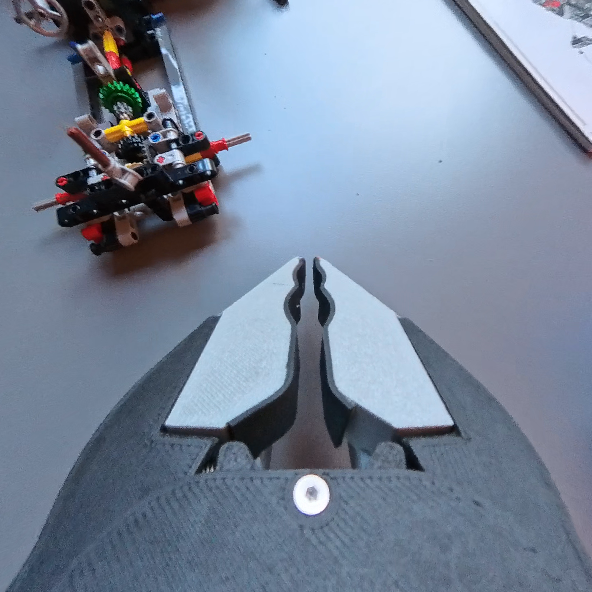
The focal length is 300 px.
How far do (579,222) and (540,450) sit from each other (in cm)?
12.5

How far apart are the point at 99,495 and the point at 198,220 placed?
0.142 meters

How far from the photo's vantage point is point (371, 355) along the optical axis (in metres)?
0.081

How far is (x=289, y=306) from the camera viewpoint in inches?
4.06

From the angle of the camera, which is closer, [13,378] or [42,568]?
[42,568]

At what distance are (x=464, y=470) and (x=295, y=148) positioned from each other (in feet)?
0.626

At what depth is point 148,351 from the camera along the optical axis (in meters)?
0.170

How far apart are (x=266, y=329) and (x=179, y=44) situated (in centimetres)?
25.4

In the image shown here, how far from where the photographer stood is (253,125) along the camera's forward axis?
201mm

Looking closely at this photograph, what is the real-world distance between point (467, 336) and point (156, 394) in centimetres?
14.7

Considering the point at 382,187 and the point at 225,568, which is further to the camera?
the point at 382,187

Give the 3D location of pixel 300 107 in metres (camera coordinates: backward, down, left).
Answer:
(-0.201, -0.129, -0.004)

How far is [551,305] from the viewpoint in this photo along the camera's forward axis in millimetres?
151

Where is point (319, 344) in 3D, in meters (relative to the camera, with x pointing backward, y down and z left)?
(-0.160, 0.025, -0.013)

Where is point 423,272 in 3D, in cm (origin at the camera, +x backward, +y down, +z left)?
(-16.3, -1.3, -7.2)

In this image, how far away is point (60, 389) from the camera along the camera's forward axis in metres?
0.170

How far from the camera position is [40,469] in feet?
0.525

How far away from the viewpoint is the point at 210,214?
172 millimetres

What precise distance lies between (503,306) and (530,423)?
0.057 m

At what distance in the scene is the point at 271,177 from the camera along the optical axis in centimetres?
18.9

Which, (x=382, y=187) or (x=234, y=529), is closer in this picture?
(x=234, y=529)
